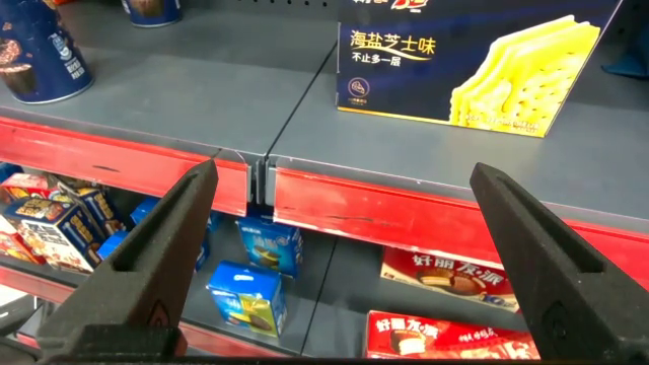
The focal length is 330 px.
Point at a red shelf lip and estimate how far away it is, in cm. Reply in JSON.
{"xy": [140, 167], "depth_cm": 27.4}
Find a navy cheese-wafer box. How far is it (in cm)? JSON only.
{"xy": [57, 231], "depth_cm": 54.6}
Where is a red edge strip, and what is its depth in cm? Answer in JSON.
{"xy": [392, 217], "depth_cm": 23.8}
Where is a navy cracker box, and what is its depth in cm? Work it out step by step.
Pixel: (470, 64)
Edges: (339, 68), (581, 68)
Size in pixels = 581 - 339 = 242 px
Actual size ≈ 17.6 cm
Depth = focal length * actual size / size in pixels = 330 * 17.6 / 242 = 24.0 cm
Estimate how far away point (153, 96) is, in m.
0.314
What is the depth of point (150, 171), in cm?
27.3
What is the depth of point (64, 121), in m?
0.287
